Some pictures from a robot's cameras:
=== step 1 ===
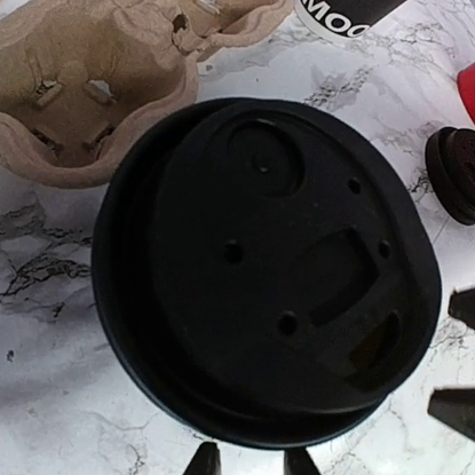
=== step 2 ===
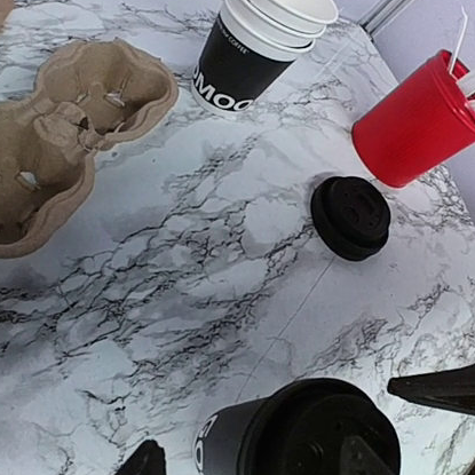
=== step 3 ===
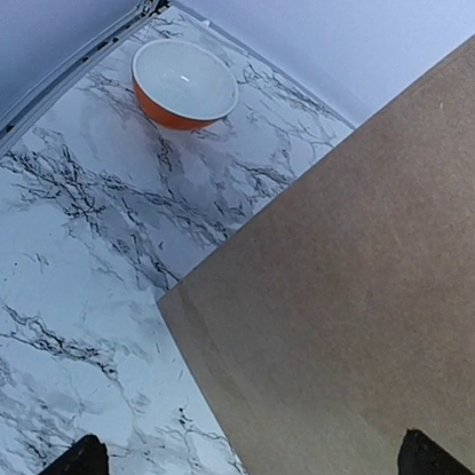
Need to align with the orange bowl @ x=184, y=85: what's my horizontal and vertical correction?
74 millimetres to the left, then 94 millimetres up.
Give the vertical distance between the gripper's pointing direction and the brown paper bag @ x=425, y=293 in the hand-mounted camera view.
21 millimetres up.
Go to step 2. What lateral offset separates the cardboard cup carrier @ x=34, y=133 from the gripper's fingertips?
146 millimetres to the left.
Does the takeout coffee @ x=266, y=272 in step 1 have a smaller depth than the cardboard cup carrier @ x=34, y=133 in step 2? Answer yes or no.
Yes.
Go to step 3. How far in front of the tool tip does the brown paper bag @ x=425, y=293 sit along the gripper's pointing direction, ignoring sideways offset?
49 millimetres.
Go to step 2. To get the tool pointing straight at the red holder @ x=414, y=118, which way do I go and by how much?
179 millimetres to the right, then 66 millimetres up.
